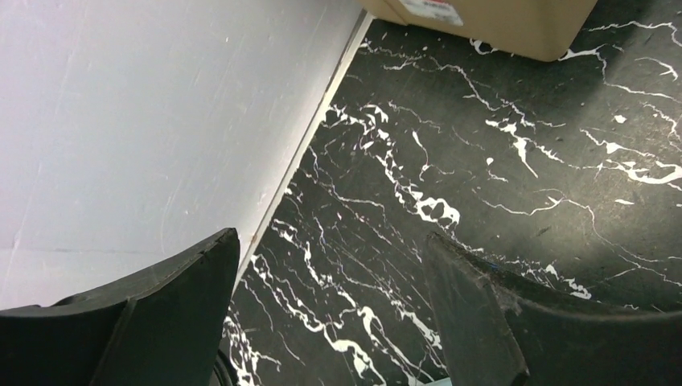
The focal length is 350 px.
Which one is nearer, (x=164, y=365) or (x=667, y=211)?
(x=164, y=365)

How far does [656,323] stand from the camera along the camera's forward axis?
0.043 m

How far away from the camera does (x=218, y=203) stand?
1.394 feet

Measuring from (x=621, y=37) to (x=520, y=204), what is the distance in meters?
0.138

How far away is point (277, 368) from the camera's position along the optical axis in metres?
0.416

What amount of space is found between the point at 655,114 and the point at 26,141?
463mm

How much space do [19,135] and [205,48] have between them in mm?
163

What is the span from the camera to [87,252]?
0.352 metres

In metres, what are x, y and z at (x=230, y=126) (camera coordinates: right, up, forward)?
(-0.114, 0.077, 0.381)

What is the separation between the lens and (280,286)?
1.400ft

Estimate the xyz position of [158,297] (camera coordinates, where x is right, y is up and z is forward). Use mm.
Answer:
(-43, -25, 83)

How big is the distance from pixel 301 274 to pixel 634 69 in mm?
352

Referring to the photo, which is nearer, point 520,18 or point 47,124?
point 520,18

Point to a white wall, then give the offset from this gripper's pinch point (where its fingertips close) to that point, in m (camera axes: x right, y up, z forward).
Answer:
(121,121), offset (-0.188, 0.085, 0.158)

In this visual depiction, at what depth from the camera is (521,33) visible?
238 mm

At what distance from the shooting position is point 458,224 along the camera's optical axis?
1.002 feet

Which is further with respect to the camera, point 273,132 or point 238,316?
point 238,316

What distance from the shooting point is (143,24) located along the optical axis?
27.9 cm
